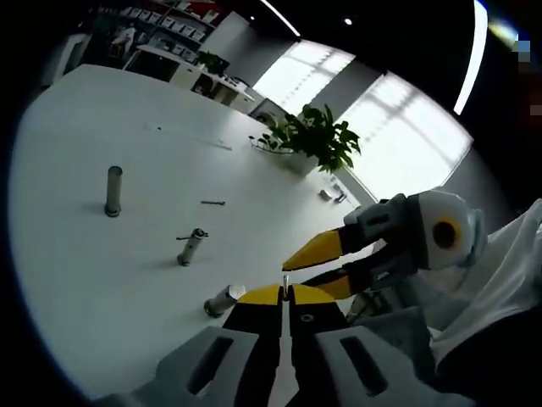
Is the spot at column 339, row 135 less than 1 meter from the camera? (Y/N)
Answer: Y
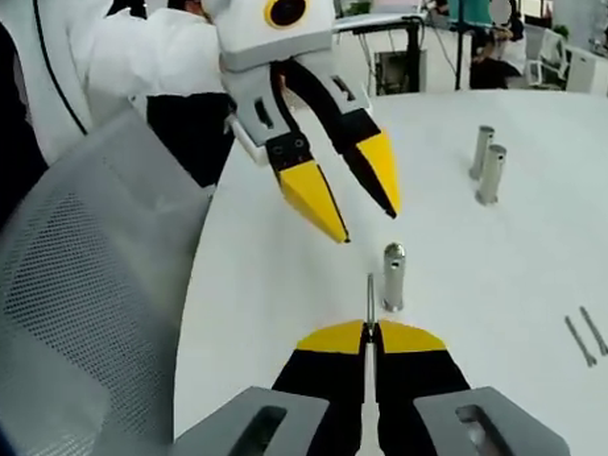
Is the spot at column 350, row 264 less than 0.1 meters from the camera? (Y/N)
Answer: N
